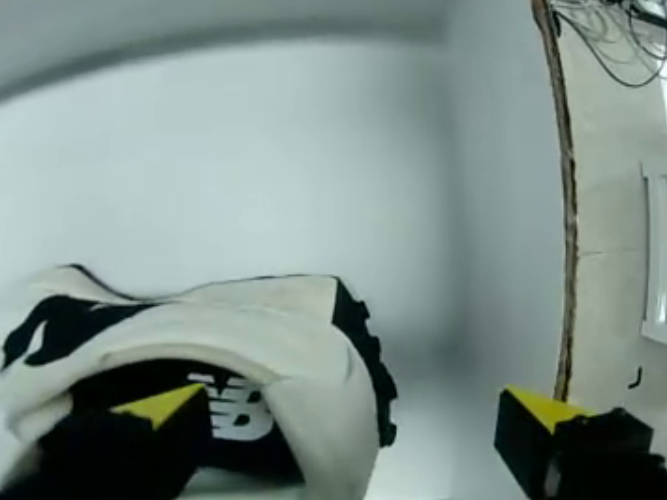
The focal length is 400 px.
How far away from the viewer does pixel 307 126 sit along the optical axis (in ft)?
0.651

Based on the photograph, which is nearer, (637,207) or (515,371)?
(515,371)

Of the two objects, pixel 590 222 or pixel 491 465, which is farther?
pixel 590 222

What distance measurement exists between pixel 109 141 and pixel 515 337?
0.759ft

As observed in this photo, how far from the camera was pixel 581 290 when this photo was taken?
992 millimetres

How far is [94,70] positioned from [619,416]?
0.963 feet

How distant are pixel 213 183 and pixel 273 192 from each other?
0.033m

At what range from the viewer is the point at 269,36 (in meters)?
0.195

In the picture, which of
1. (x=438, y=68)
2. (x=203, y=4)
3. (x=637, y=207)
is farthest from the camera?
(x=637, y=207)

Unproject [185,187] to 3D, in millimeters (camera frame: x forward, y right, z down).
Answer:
(202, -80, -34)

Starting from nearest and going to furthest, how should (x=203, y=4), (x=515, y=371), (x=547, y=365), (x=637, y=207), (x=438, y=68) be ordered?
(x=547, y=365), (x=515, y=371), (x=203, y=4), (x=438, y=68), (x=637, y=207)

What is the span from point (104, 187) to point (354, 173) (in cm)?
14.5

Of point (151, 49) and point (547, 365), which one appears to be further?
point (151, 49)

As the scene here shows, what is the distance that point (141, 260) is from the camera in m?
0.205

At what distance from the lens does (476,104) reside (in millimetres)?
161

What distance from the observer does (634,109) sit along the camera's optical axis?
0.946 meters

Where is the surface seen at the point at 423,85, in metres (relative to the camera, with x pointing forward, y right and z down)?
(0.195, 0.048, -0.088)

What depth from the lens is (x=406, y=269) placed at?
7.88 inches

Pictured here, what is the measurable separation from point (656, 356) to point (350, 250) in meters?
1.426

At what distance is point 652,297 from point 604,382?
1.049 ft

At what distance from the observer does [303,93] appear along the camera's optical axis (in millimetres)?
197

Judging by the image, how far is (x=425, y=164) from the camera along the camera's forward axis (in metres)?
0.197

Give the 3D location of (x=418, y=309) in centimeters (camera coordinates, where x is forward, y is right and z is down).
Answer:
(20.0, 4.4, 3.1)
